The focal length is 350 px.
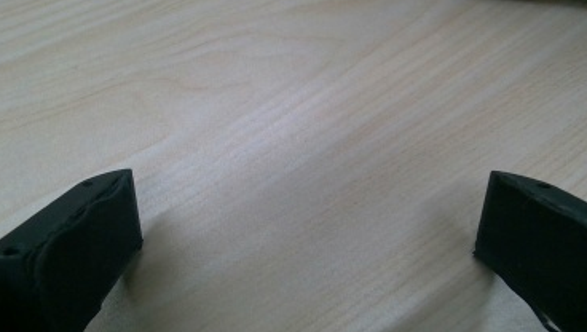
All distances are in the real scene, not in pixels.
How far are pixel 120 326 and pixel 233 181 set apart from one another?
0.048m

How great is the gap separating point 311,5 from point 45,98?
10.4 cm

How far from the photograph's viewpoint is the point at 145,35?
0.129m

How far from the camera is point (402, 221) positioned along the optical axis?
10.0cm

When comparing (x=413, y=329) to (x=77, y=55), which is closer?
(x=413, y=329)

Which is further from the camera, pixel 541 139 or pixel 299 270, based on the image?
pixel 541 139

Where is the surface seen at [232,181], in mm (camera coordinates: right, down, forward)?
(-19, 5, 104)

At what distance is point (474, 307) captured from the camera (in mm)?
91

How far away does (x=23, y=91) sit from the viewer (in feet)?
0.380

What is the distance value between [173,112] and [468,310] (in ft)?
0.342

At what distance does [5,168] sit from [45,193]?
0.057 feet

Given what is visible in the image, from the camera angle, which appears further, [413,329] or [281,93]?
[281,93]

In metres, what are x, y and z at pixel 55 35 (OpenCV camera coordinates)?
(-0.092, -0.050, 0.128)

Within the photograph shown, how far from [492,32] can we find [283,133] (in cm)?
9.2

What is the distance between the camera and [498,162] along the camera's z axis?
0.110 meters

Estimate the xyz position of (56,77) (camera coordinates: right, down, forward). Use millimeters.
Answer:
(-85, -32, 119)

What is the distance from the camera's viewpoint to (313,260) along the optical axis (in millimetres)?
95

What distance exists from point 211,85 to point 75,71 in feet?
0.165

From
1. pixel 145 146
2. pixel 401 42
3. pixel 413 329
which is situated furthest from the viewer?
pixel 401 42

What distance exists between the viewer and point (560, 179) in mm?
108

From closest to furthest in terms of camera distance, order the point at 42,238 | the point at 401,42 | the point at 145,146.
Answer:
the point at 42,238 < the point at 145,146 < the point at 401,42

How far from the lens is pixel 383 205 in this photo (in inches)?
4.03

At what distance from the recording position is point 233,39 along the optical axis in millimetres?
130
